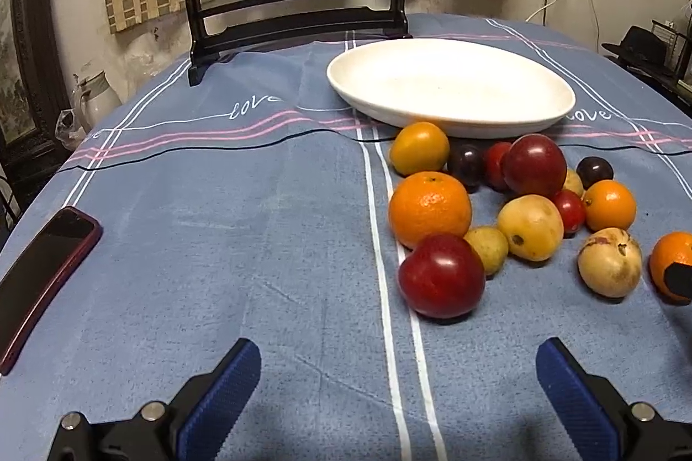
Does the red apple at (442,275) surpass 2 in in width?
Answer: no
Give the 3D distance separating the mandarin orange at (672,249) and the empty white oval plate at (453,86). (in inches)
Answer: 10.9
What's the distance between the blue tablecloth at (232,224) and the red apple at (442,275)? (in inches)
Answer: 5.5
